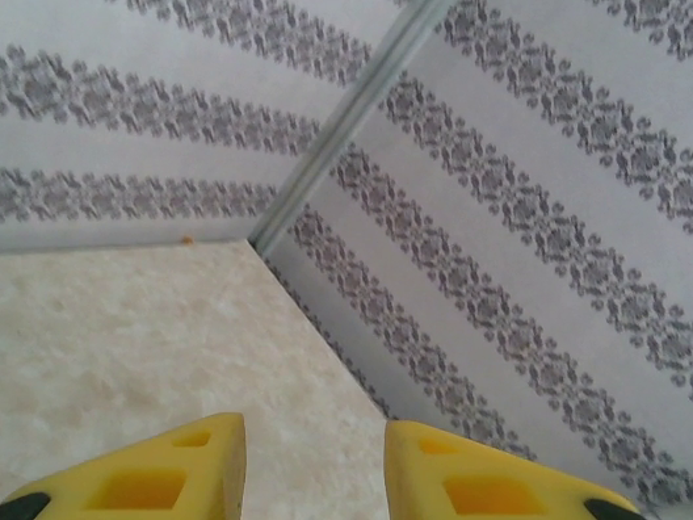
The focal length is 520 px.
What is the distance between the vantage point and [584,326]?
0.68m

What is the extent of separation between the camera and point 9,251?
569mm

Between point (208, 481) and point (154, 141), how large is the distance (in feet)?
1.99

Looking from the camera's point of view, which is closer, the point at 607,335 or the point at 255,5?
the point at 255,5

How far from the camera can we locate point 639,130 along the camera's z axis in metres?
0.62

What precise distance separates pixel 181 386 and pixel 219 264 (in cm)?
25.2

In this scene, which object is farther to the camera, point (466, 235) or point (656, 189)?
point (466, 235)

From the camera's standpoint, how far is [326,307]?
886 millimetres

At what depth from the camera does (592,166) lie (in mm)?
654

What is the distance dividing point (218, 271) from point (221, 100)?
0.26m

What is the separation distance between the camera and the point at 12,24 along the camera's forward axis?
1.327 feet

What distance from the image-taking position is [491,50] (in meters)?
0.70

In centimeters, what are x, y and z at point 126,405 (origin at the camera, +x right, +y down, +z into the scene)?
(-22.4, 14.8, 51.3)

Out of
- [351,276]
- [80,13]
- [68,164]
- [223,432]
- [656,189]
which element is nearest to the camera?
[223,432]

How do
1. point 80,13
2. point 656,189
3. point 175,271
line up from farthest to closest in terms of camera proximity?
point 175,271 → point 656,189 → point 80,13

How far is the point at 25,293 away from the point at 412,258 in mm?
519

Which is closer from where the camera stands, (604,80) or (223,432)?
(223,432)

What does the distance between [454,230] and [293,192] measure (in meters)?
0.28

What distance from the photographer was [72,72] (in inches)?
18.60

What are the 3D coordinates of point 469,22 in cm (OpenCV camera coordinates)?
(16.8, -32.6, 71.6)

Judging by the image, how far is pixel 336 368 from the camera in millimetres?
777

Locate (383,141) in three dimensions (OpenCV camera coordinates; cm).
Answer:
(5.7, -18.3, 80.1)

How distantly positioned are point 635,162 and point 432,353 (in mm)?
371
